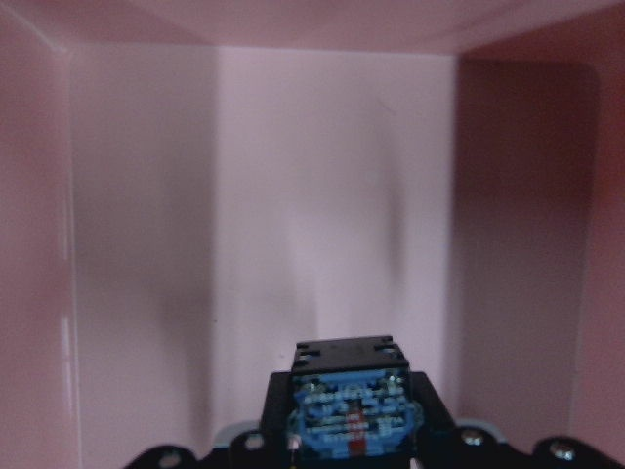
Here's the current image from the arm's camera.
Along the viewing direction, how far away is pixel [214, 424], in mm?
199 millimetres
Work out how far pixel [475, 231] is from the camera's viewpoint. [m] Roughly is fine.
0.19 metres
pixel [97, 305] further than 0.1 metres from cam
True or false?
true
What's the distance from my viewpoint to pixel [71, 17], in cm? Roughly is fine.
16 centimetres
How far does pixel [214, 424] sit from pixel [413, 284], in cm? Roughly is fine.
11 centimetres
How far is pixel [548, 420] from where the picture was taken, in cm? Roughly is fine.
20 centimetres
